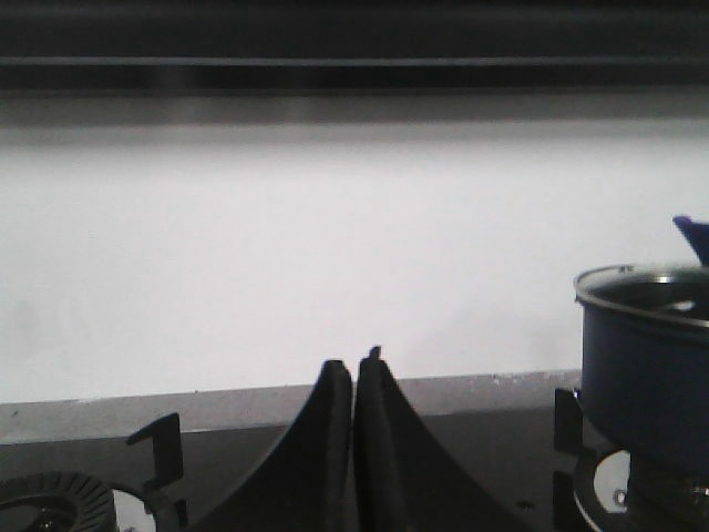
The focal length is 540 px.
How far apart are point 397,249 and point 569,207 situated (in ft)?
0.626

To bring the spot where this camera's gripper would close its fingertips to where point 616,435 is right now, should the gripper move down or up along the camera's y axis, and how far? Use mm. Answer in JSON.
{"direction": "down", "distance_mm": 79}

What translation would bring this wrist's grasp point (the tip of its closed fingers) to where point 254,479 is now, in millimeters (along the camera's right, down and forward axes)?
(-12, -3, -47)

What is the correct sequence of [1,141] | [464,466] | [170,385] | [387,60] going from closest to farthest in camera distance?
[464,466]
[387,60]
[1,141]
[170,385]

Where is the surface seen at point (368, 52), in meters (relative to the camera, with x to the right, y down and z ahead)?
(0.012, -0.169, 0.483)

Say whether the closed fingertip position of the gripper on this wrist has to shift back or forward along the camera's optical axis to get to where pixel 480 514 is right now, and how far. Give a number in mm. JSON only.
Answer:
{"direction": "back", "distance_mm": 50}

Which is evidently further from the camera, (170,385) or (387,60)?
(170,385)

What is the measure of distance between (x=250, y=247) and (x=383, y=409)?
0.479m

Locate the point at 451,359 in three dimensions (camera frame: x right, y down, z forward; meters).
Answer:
(0.105, 0.126, 0.598)

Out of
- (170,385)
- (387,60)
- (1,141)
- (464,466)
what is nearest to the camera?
(464,466)

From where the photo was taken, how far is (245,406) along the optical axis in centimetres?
54.4

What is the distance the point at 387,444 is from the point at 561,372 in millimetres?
572

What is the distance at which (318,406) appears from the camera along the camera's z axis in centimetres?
9.1

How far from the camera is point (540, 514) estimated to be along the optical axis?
0.365 m

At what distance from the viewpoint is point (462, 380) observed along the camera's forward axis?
588 mm

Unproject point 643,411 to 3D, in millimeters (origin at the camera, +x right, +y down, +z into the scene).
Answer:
(157, 91, 301)

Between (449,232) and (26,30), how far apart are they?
0.423 metres

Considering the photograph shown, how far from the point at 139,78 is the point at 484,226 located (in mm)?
360

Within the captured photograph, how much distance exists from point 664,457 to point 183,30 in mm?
464

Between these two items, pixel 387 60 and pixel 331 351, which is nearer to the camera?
pixel 387 60

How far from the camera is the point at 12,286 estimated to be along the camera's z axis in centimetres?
54.0

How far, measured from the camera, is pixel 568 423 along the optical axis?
0.409m

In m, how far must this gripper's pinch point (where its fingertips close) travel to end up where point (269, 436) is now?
0.395

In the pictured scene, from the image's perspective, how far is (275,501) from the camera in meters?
0.064

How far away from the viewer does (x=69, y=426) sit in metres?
0.519

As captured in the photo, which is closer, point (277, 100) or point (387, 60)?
point (387, 60)

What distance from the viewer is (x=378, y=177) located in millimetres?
560
